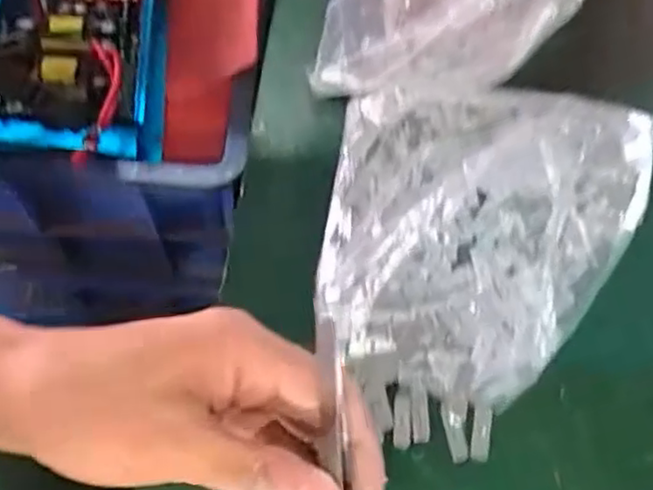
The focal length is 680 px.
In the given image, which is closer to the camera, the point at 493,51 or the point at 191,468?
the point at 191,468

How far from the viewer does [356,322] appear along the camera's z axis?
35.3 cm

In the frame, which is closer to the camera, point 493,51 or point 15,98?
point 493,51

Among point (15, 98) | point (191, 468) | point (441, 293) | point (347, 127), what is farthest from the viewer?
point (15, 98)

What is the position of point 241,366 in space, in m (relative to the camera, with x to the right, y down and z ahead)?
(-0.029, 0.042, 0.234)

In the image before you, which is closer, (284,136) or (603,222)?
(603,222)

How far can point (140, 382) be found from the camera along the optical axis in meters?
0.223

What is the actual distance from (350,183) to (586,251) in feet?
0.457

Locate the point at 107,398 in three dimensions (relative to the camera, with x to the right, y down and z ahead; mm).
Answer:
(-73, 52, 226)

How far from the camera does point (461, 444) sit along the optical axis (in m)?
0.328

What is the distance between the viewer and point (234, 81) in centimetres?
64.8

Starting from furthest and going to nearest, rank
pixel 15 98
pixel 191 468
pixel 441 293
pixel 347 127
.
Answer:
pixel 15 98 → pixel 347 127 → pixel 441 293 → pixel 191 468

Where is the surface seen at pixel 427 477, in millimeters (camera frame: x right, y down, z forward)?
(48, 111, 322)

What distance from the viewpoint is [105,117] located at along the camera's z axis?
59.5 centimetres

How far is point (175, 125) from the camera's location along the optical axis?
68.0 cm

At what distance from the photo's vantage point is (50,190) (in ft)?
2.034

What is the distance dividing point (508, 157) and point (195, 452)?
0.270m

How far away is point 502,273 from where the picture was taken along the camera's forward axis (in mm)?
377

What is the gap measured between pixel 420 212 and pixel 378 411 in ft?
0.332

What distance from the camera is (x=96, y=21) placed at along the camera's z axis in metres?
0.666

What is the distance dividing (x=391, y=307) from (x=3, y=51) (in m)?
0.425

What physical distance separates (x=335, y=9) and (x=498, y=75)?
0.113m

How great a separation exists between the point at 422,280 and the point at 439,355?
0.045 meters
